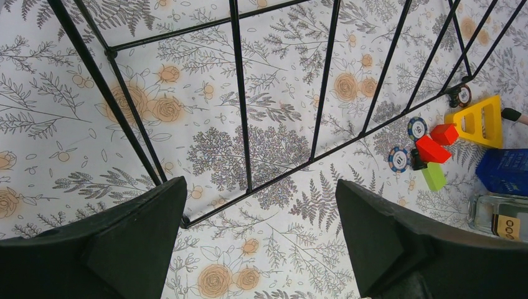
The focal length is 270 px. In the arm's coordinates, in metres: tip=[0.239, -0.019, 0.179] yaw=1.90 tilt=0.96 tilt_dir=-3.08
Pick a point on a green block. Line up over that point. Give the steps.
Green block: pixel (433, 172)
Spot straight below the gripper: (210, 173)
Error right in the picture ≈ 0.345 m
Error up in the picture ≈ -0.003 m
Picture right, in the arm's axes = (cos(yaw), sin(yaw)) = (cos(1.90), sin(1.90)) = (-0.323, 0.946)
Picture up, in the arm's axes = (-sin(yaw), cos(yaw)) = (-0.946, -0.323)
Move = error right · picture right + error up · picture up = 0.345 · (-0.323, 0.946) + (-0.003) · (-0.946, -0.323) = (-0.109, 0.327) m
New position = tip + move = (0.239, -0.019) + (-0.109, 0.327) = (0.130, 0.308) m
Length of the move = √((-0.109)² + 0.327²) = 0.345 m
Lined up to begin with (within 0.02 m)? 0.345 ≥ 0.02, so no
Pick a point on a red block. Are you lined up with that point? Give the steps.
Red block: pixel (433, 152)
Spot straight below the gripper: (210, 173)
Error right in the picture ≈ 0.331 m
Error up in the picture ≈ 0.029 m
Picture right, in the arm's axes = (cos(yaw), sin(yaw)) = (cos(1.90), sin(1.90)) = (-0.323, 0.946)
Picture up, in the arm's axes = (-sin(yaw), cos(yaw)) = (-0.946, -0.323)
Move = error right · picture right + error up · picture up = 0.331 · (-0.323, 0.946) + 0.029 · (-0.946, -0.323) = (-0.134, 0.304) m
New position = tip + move = (0.239, -0.019) + (-0.134, 0.304) = (0.105, 0.285) m
Length of the move = √((-0.134)² + 0.304²) = 0.332 m
Lined up (within 0.02 m)? 0.332 ≥ 0.02, so no
